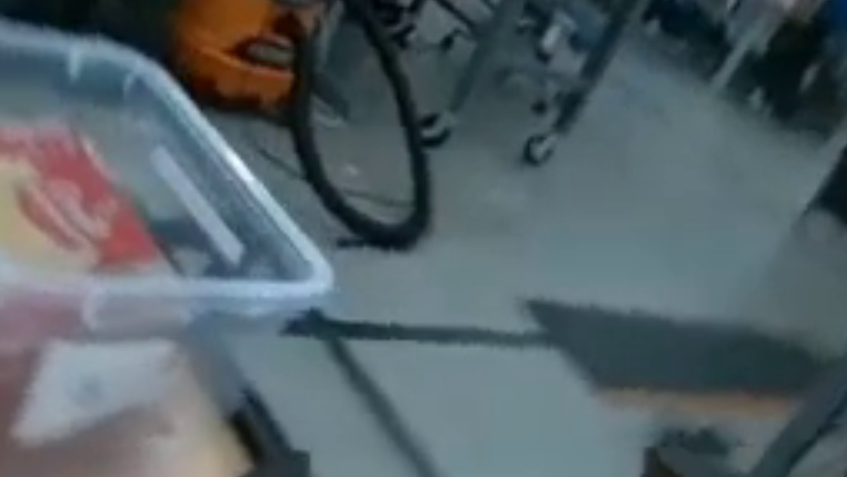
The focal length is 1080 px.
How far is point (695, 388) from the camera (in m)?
3.136
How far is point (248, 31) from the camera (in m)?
3.175
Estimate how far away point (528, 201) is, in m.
3.861
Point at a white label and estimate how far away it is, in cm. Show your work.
Pixel: (101, 378)
Endpoints: (29, 394), (169, 388)
Size in the image = √((169 − 29)² + (394 − 388)²) = 140 px
Physical size ≈ 6.7 cm
Distance = focal length × physical size / size in the image = 1080 × 6.7 / 140 = 51.7 cm
